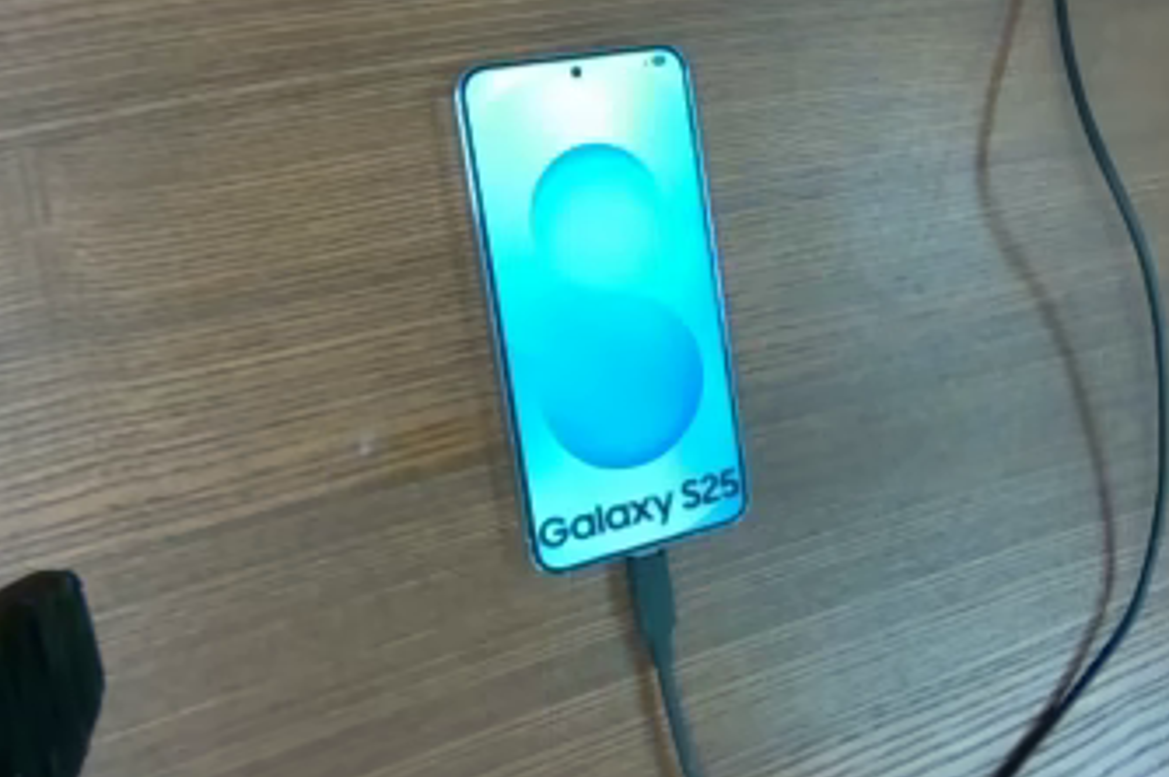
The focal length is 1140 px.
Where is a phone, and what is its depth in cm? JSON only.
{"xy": [579, 138], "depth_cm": 32.5}
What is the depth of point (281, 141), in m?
0.301
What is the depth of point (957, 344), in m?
0.391
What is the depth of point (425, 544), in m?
0.316
